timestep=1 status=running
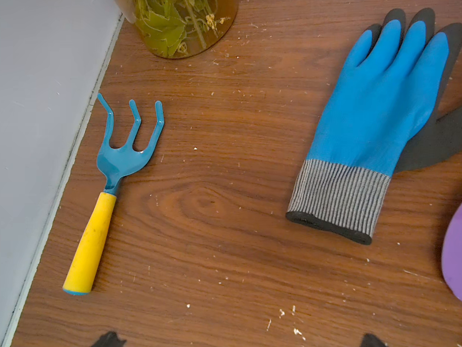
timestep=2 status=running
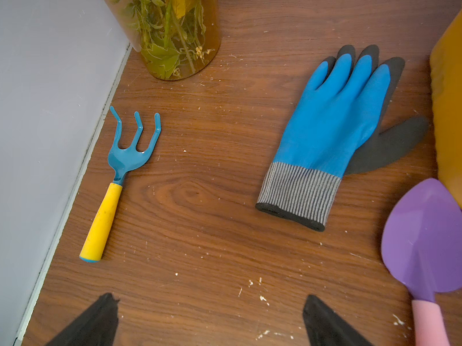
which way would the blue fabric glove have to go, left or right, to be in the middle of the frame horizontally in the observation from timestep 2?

Left.

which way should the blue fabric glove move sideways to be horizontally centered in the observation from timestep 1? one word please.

Left.

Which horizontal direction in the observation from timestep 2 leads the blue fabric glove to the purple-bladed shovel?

Right.

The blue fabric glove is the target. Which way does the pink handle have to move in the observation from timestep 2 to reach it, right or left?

Left.

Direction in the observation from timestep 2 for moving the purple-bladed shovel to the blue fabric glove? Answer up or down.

Up.

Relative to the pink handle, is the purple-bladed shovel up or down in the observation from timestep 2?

Up.

